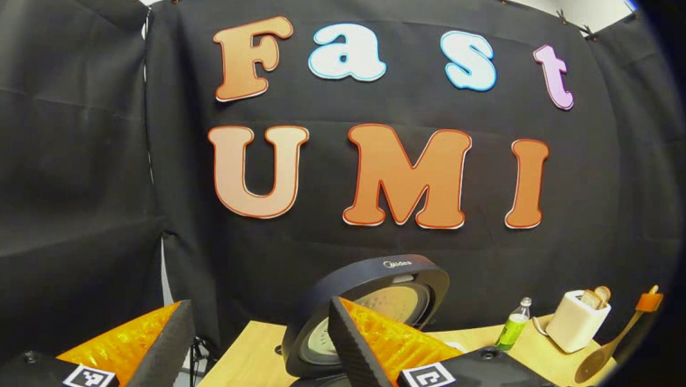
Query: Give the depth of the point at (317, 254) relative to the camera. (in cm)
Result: About 89.2 cm.
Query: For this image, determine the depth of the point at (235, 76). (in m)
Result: About 0.839 m.
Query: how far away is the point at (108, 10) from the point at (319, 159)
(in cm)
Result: About 94.2 cm.
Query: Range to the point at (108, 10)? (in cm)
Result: About 53.5 cm.
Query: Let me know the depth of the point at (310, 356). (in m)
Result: About 0.363 m.
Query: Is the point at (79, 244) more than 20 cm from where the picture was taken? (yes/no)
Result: Yes.
